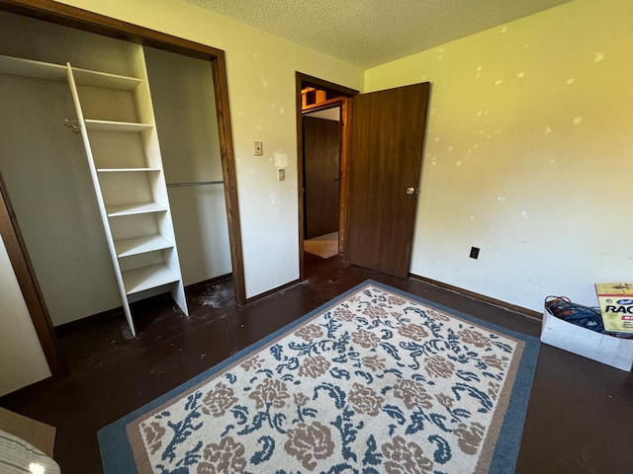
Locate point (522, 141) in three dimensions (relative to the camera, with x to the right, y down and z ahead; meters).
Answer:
(1.59, -0.74, 2.01)

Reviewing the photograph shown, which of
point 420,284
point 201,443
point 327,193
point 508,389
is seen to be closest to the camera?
point 201,443

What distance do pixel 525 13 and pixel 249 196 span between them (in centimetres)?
239

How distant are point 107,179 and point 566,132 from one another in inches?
134

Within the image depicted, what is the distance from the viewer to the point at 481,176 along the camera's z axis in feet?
7.40

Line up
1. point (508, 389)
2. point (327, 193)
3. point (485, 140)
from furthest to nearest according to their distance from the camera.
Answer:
point (327, 193), point (485, 140), point (508, 389)

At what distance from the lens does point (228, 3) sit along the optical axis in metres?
1.66

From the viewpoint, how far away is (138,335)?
197 cm

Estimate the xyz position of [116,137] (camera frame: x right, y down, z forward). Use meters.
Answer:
(-1.53, -0.76, 2.00)

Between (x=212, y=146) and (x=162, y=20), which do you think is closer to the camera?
(x=162, y=20)

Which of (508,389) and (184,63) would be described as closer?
(508,389)

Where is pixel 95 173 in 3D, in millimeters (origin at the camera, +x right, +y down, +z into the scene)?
(-1395, -403, 1646)

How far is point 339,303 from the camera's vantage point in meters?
2.39

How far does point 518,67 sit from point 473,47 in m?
0.40

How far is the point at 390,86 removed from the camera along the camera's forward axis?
2709mm

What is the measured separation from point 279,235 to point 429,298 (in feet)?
5.09

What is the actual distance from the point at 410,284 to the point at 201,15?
2.84 metres

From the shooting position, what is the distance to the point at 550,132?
74.5 inches

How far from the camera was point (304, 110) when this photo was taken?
12.2ft

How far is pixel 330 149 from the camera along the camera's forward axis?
448 cm

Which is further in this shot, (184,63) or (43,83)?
(184,63)

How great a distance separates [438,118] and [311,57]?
1292 millimetres

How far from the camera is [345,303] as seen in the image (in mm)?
2389
